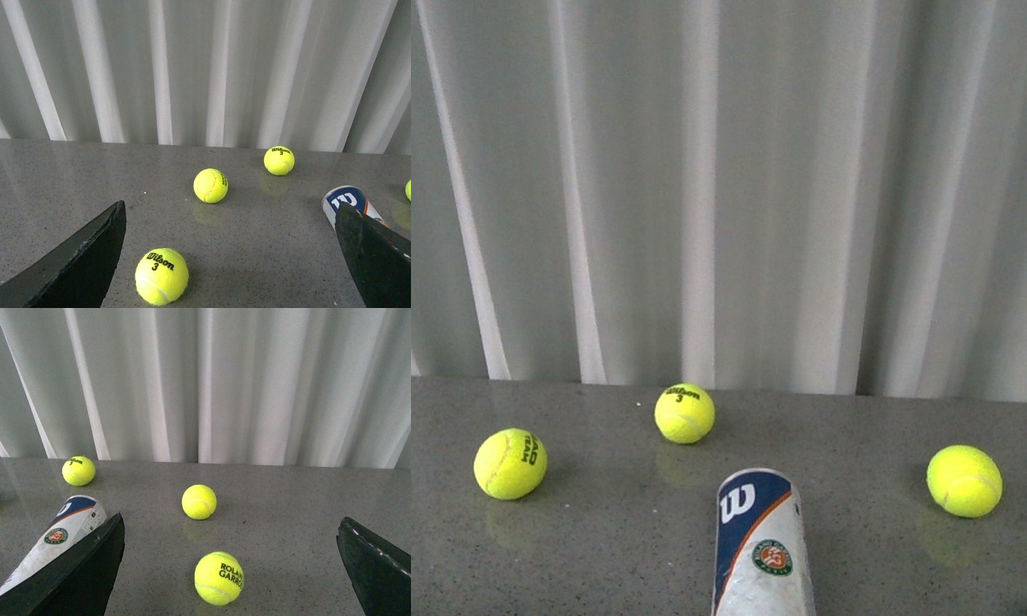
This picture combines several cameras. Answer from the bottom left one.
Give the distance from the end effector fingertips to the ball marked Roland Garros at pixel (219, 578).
About 0.264 metres straight-line.
